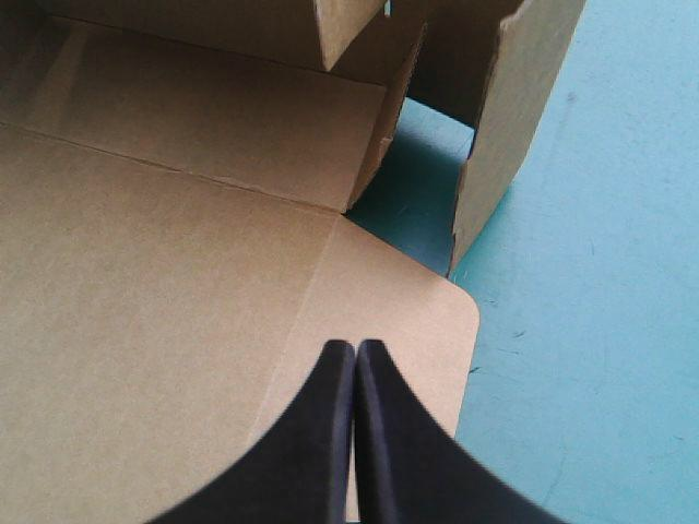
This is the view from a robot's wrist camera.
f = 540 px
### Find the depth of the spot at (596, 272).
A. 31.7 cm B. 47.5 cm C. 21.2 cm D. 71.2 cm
A. 31.7 cm

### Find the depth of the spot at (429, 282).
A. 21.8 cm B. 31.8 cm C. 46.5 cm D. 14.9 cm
B. 31.8 cm

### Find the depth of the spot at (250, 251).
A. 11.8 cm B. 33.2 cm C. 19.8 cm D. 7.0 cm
B. 33.2 cm

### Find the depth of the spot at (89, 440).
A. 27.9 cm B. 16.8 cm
A. 27.9 cm

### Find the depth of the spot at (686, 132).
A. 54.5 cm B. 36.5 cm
B. 36.5 cm

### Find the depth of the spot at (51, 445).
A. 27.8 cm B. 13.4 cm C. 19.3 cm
A. 27.8 cm

